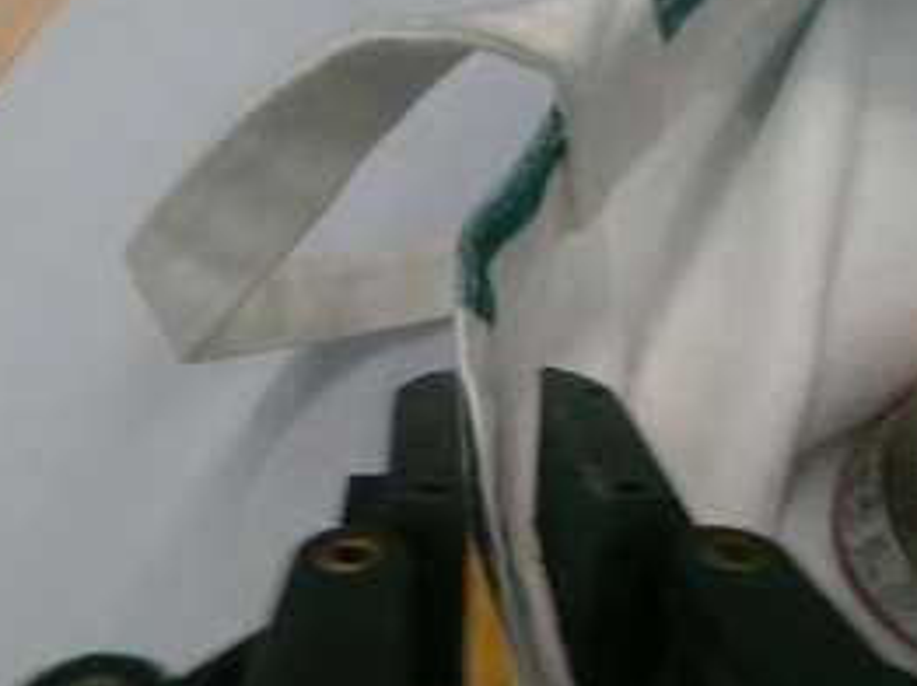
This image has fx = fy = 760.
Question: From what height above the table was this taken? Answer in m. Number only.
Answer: 0.197

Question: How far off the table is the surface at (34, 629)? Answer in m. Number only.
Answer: 0.000

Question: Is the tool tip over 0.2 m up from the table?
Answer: no

